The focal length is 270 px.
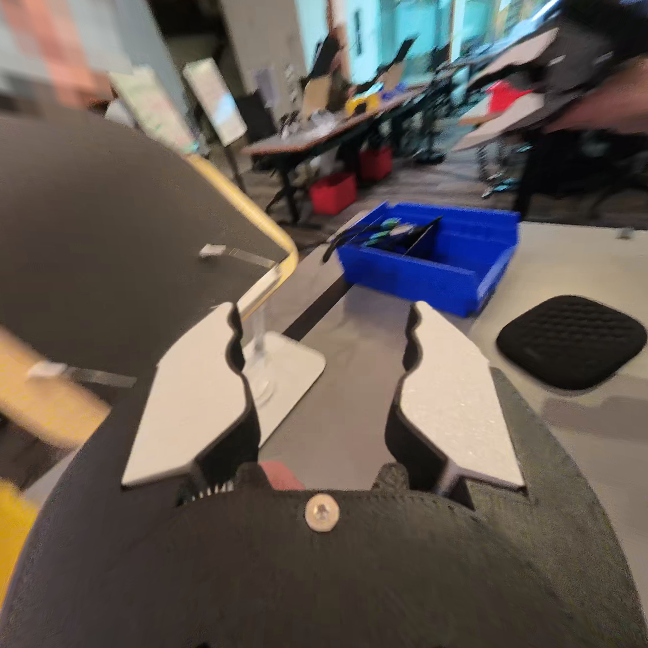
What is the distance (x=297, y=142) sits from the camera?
6.935 feet

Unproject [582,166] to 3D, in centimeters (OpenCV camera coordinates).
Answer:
(195.0, -118.8, 205.2)

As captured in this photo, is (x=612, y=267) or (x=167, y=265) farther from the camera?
(x=612, y=267)

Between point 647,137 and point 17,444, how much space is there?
3.860 metres

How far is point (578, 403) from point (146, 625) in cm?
45.8

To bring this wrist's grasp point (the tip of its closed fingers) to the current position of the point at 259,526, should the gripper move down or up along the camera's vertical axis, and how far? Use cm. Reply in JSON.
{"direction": "down", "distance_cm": 4.6}

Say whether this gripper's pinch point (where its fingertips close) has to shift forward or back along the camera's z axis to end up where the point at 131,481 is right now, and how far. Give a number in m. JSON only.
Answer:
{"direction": "back", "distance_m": 0.085}

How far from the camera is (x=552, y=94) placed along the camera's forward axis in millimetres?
280

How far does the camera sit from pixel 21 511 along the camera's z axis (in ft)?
0.894

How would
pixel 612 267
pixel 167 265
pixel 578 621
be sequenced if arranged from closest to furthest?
pixel 578 621 → pixel 167 265 → pixel 612 267

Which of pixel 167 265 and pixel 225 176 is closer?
pixel 167 265

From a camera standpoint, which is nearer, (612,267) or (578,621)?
(578,621)

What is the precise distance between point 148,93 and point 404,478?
1626 millimetres

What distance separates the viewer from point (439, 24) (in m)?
4.571

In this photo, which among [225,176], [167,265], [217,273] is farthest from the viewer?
[225,176]

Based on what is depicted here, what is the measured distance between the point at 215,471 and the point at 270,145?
2.723m

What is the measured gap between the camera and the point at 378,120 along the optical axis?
293.9cm

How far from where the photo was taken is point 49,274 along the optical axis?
0.840 feet

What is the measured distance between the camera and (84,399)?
0.777 ft

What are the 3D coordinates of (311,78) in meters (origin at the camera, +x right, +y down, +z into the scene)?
(-0.100, -1.894, 2.097)

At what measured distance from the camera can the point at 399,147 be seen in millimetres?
3856

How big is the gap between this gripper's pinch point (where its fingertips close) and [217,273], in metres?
0.238

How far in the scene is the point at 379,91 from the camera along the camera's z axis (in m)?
2.948

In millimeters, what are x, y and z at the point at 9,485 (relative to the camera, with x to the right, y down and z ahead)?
(-1415, 726, 1222)

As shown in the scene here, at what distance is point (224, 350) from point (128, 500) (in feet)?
0.153

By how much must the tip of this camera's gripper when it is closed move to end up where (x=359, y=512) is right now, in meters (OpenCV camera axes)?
(0.006, 0.044, -0.094)

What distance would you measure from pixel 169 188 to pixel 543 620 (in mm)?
445
